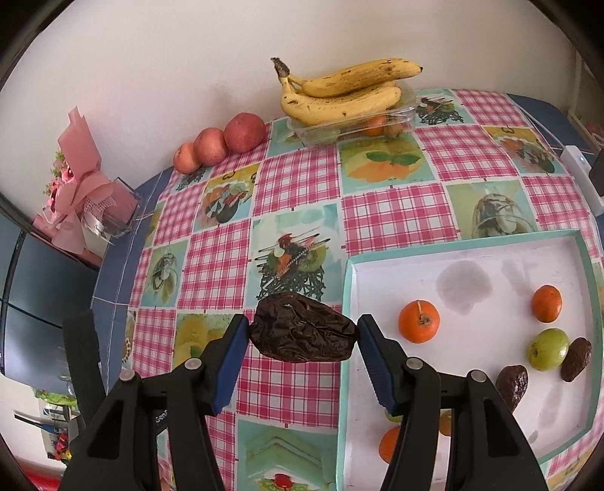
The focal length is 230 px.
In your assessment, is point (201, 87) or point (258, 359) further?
point (201, 87)

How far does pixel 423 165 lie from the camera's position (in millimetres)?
239

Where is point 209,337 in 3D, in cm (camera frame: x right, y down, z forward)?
(-11.4, 9.7, 26.3)

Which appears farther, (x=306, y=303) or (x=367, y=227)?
(x=367, y=227)

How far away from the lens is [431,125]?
10.56 inches

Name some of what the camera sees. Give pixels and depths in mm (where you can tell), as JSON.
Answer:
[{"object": "green fruit", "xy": [547, 348]}, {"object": "pink wrapped bouquet", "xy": [77, 181]}, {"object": "dark wrinkled date", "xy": [303, 332], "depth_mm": 105}, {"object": "white tray", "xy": [350, 286], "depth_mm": 205}]

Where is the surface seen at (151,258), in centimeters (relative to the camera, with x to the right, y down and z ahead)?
(-29.0, -0.1, 38.2)

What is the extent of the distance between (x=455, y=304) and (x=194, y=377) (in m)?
0.21

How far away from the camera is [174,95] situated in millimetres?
347

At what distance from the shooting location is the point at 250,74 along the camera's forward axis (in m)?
0.32

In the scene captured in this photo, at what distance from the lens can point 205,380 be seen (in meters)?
0.07

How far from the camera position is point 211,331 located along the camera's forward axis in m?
0.27

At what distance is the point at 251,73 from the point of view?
322 mm

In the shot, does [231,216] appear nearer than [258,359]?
No

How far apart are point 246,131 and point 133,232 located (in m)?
0.38

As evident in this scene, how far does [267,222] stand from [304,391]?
0.672ft

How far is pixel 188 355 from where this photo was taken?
26.4cm

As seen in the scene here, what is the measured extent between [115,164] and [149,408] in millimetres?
759
